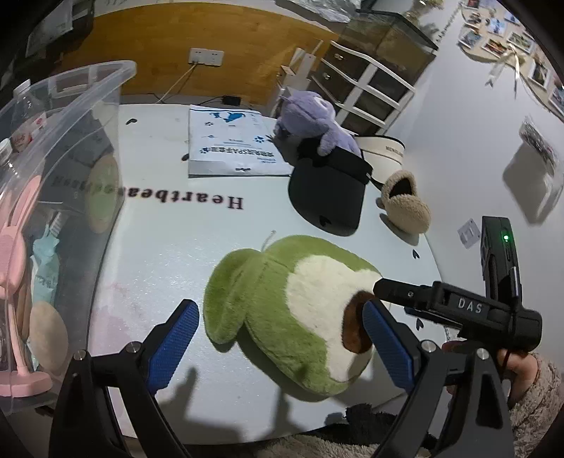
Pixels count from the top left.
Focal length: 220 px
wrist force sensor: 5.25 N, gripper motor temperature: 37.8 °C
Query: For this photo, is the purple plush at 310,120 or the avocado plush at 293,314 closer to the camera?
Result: avocado plush
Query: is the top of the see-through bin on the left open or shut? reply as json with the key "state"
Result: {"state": "open"}
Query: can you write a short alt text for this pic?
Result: a black gripper reaches toward a green avocado plush on a cluttered white table.
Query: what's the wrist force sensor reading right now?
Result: 5.25 N
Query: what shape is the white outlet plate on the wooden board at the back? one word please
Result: rectangular
